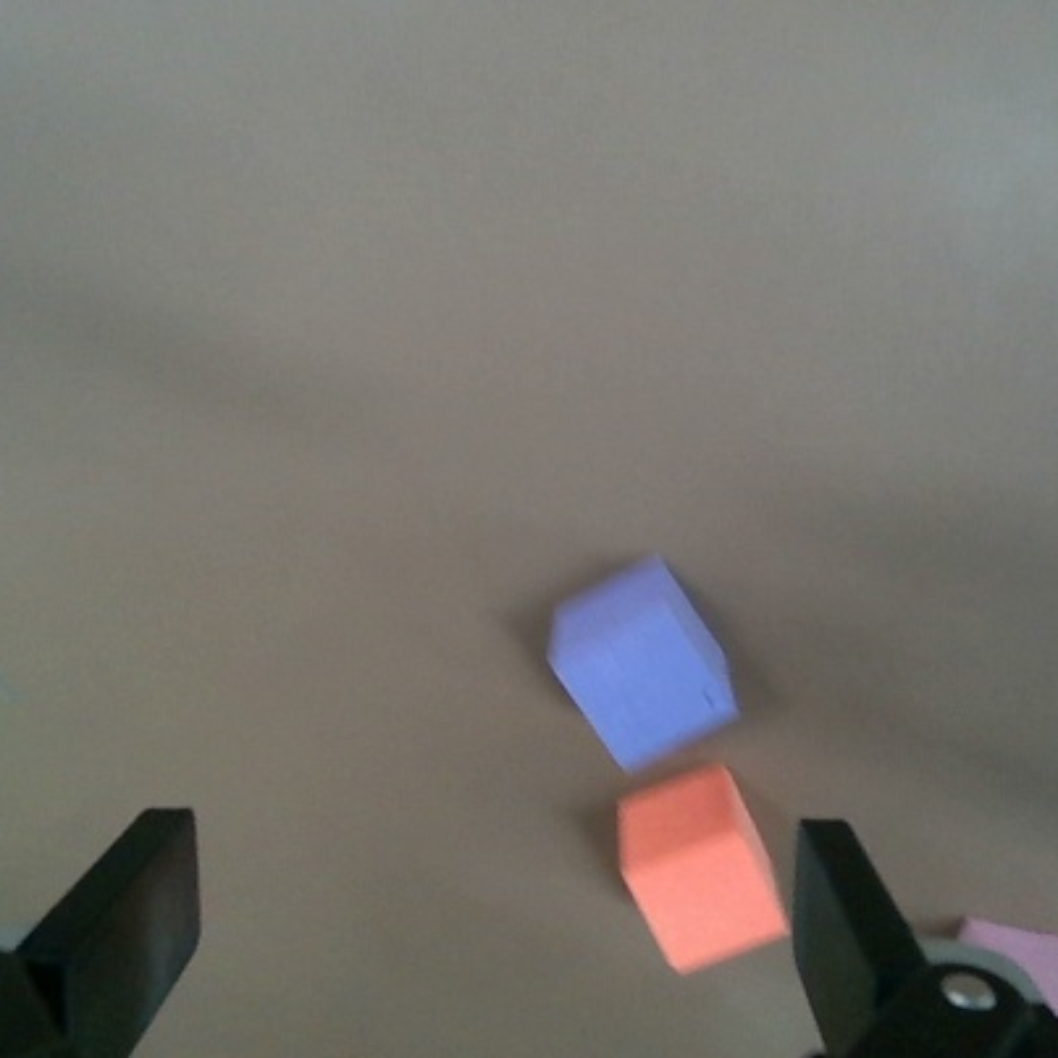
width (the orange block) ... 63 millimeters
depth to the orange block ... 461 millimeters
